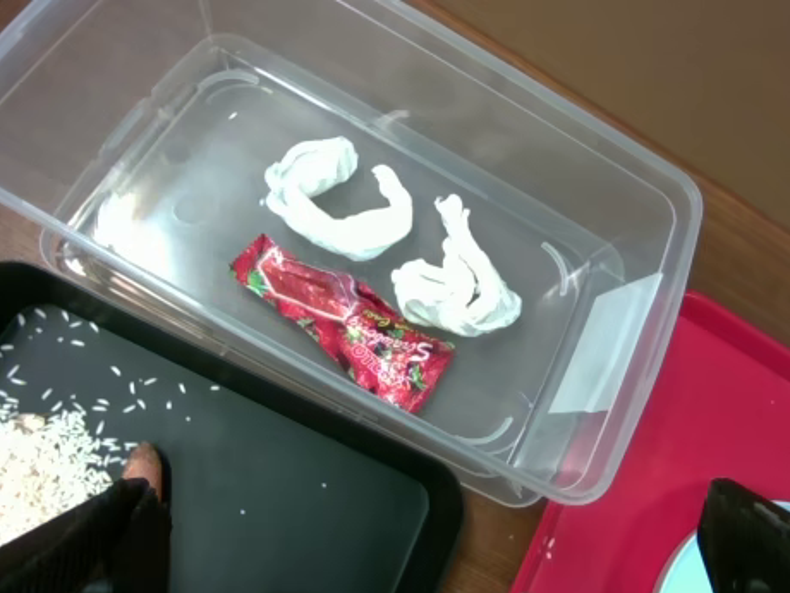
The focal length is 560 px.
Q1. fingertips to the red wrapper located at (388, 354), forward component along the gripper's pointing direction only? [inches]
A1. 8.2 inches

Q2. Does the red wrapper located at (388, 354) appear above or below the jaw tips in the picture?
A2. Above

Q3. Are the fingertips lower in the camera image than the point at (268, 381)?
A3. Yes

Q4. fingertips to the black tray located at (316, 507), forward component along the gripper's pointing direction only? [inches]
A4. 6.2 inches

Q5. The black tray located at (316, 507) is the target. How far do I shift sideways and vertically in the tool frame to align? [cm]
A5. 6.4 centimeters left; 16.0 centimeters down

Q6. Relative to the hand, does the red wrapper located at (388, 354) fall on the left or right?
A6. Left

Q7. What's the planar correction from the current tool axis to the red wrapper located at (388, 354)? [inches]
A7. 1.0 inches left; 3.6 inches down

